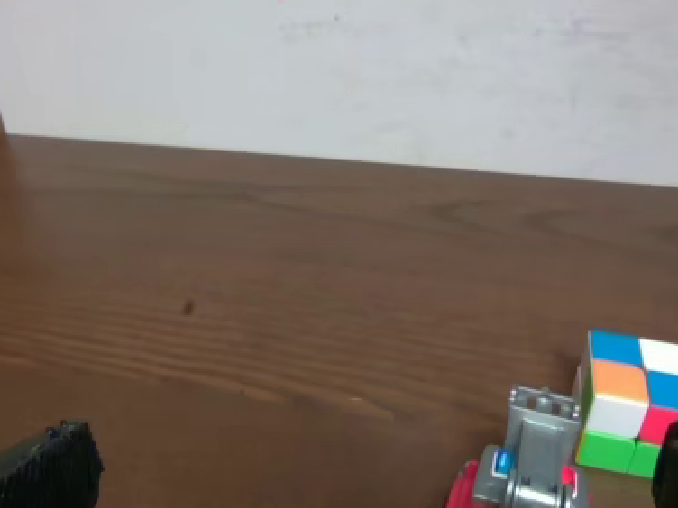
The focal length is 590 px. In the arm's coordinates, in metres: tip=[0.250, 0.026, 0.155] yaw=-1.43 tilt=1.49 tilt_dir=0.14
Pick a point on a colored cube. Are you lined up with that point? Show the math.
Colored cube: pixel (644, 399)
Going straight down, the gripper lands: below the picture
Error right in the picture ≈ 0.131 m
Error up in the picture ≈ 0.130 m
Picture right, in the arm's axes = (cos(yaw), sin(yaw)) = (cos(-1.43), sin(-1.43)) = (0.140, -0.990)
Picture up, in the arm's axes = (-sin(yaw), cos(yaw)) = (0.990, 0.140)
Move = error right × picture right + error up × picture up = 0.131 × (0.140, -0.990) + 0.130 × (0.990, 0.140) = (0.147, -0.111) m
New position = tip + move = (0.250, 0.026) + (0.147, -0.111) = (0.397, -0.085) m
Length of the move = √(0.147² + (-0.111)²) = 0.184 m
Lined up (within 0.02 m)? 0.184 ≥ 0.02, so no
